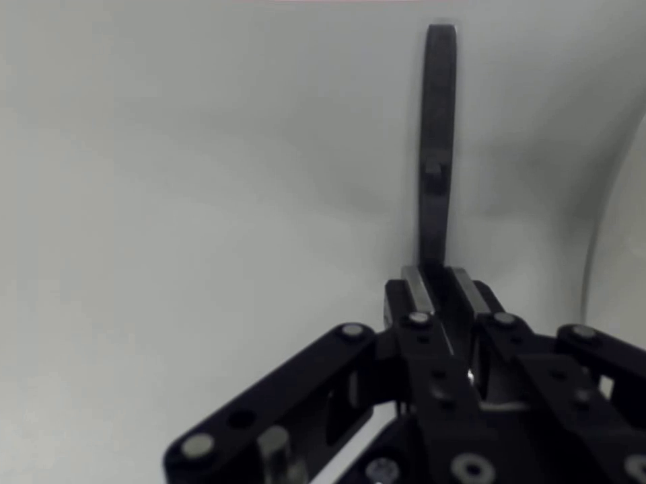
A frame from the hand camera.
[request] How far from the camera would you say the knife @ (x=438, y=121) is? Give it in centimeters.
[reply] 15.7 cm
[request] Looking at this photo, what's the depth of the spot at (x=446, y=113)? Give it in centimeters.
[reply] 15.6 cm
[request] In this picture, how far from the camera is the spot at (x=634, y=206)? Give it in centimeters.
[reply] 13.7 cm
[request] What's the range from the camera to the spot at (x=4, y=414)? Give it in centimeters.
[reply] 19.3 cm
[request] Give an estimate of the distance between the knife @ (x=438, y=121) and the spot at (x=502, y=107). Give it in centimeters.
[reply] 2.3 cm
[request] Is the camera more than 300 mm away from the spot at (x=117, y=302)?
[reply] no
